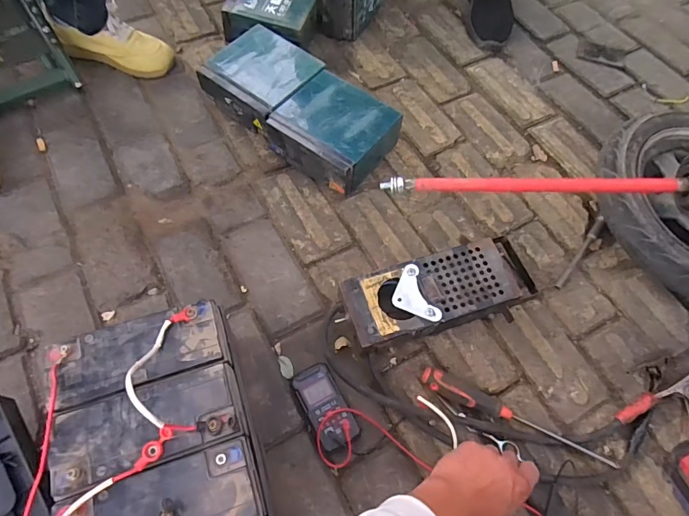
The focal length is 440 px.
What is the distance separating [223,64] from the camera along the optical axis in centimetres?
79.2

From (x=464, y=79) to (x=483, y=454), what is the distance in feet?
2.38

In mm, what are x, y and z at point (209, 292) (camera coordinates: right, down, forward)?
(-206, 53, 671)

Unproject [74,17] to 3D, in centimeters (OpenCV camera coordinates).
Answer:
(-46.7, -41.6, 76.0)

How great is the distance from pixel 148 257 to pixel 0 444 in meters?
0.29

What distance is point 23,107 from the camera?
2.693 ft

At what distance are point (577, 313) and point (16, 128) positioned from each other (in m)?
1.00

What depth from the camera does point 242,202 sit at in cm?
75.1

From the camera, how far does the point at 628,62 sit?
95.2cm

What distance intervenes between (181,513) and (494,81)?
0.91 metres

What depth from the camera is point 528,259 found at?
0.72m

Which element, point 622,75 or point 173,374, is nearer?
point 173,374

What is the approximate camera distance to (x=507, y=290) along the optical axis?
0.64 m

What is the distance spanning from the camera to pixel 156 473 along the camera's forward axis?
0.41 m

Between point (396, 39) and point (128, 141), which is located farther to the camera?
point (396, 39)

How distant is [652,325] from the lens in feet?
2.23

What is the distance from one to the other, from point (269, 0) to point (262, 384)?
742 mm

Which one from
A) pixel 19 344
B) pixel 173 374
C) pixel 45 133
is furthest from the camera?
pixel 45 133

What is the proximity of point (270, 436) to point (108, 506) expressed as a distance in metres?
0.23

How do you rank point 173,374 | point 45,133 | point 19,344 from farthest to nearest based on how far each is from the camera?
point 45,133 > point 19,344 > point 173,374

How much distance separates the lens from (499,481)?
0.47 metres

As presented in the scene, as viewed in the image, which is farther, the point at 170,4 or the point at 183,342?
the point at 170,4

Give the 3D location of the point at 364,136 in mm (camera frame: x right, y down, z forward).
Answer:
(33, -202, 730)
